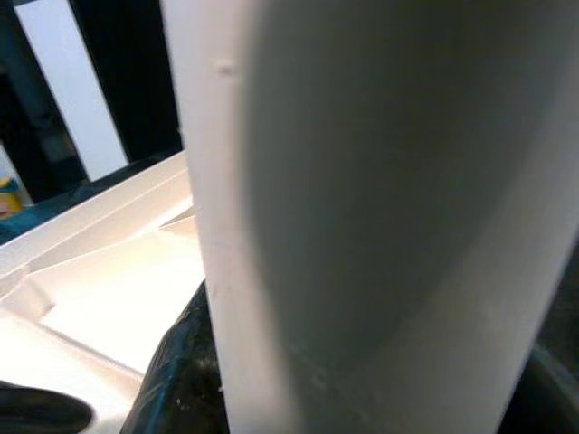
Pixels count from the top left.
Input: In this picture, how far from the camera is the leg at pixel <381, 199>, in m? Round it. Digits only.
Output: 0.04
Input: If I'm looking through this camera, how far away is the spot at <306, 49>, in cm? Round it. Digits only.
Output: 4
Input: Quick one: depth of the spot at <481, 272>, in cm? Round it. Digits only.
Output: 5
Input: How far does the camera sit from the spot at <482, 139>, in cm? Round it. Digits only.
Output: 4
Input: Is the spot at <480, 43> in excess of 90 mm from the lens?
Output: No.
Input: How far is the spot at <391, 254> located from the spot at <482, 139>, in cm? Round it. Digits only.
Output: 2
